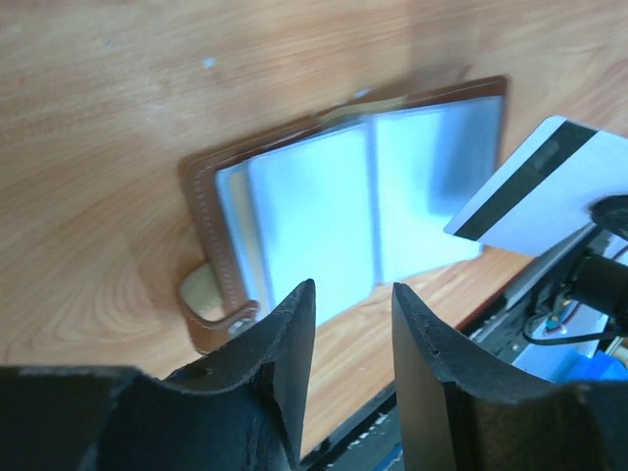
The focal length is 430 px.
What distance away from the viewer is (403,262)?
22.7 cm

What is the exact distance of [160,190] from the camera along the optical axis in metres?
0.147

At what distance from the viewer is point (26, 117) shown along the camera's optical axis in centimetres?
11.8

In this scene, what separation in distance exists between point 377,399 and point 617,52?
1.179 ft

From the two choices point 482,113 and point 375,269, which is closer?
point 482,113

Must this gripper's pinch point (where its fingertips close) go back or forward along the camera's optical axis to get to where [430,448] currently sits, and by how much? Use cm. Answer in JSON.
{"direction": "back", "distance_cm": 7.7}

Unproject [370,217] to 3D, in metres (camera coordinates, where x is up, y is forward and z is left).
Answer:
(0.009, 0.203, -0.028)

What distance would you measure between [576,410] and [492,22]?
24.0 centimetres

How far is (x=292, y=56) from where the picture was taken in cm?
15.7

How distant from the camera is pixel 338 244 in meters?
0.197

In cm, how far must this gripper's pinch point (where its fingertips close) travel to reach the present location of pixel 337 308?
6.9

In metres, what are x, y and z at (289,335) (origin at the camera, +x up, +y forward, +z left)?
(-0.022, 0.096, 0.005)

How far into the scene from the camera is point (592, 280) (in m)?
0.457

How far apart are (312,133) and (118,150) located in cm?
7.0

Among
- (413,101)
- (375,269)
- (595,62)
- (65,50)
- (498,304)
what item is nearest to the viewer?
(65,50)

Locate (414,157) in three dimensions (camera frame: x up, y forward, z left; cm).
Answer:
(3.7, 19.7, -4.8)

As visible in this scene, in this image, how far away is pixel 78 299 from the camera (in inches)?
5.69

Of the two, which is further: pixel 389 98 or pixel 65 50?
pixel 389 98

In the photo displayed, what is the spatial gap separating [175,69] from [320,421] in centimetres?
21.7

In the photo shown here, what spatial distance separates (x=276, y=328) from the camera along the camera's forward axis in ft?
0.328

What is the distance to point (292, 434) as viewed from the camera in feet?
0.317

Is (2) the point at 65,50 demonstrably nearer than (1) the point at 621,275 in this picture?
Yes

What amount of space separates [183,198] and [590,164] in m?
0.147

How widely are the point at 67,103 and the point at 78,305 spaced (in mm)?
64

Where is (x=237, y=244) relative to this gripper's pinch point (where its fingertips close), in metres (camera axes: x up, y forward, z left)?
(0.015, 0.019, 0.043)

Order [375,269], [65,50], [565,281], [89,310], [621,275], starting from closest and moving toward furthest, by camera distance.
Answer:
[65,50], [89,310], [375,269], [621,275], [565,281]

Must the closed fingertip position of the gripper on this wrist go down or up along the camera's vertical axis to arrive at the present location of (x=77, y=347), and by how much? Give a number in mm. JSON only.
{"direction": "down", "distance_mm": 19}
